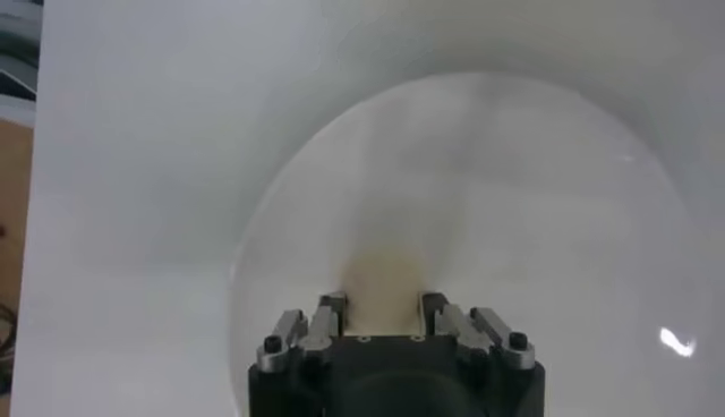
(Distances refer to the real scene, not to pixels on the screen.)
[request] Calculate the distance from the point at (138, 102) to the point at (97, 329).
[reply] Straight line: 144 mm.
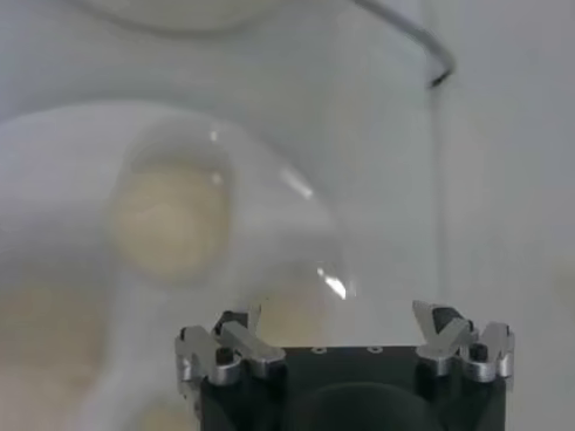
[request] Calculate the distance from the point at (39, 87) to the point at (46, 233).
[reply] Straight line: 94 mm.
